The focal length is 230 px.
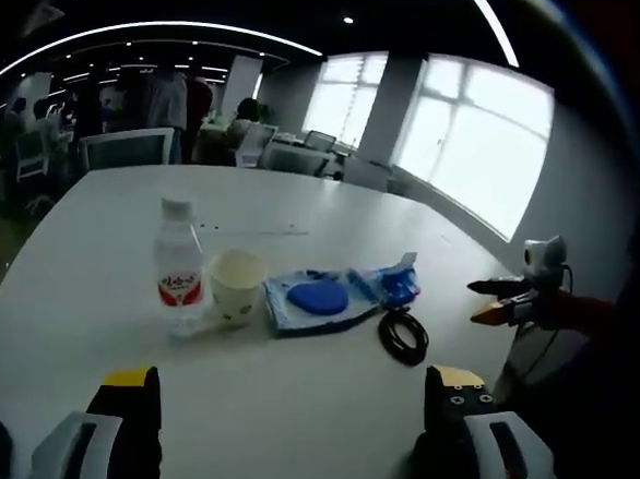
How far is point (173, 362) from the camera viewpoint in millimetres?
207

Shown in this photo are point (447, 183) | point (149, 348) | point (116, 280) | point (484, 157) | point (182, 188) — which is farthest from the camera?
point (447, 183)

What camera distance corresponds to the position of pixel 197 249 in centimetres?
20.7

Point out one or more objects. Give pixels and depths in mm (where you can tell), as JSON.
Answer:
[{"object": "water bottle", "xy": [178, 273]}, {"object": "paper cup", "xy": [237, 285], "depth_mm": 268}, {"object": "coiled black cable", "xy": [404, 335]}, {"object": "blue tissue pack", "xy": [400, 282], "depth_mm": 479}, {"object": "blue disc", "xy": [318, 298], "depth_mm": 374}]

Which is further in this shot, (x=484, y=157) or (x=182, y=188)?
(x=484, y=157)

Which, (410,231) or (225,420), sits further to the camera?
(410,231)

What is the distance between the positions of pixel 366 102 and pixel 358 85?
448 mm

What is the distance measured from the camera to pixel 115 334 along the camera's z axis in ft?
0.644

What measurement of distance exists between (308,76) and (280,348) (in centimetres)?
567.5

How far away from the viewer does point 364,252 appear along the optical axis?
60.0 cm

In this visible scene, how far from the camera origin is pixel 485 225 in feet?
6.224

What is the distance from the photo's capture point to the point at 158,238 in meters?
0.177

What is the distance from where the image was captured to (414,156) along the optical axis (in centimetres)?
273.3

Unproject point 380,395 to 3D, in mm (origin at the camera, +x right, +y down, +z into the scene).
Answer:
(87, 209, 257)

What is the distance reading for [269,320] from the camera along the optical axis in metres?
0.321

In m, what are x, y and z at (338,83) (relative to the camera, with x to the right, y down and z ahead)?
(0.408, -3.059, 3.785)

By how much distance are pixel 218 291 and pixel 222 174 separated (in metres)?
0.738

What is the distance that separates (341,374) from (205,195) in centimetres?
60.4
